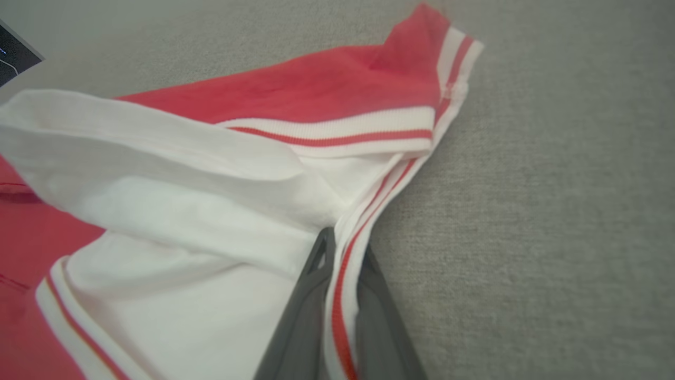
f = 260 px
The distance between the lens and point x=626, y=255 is 6.9 centimeters.
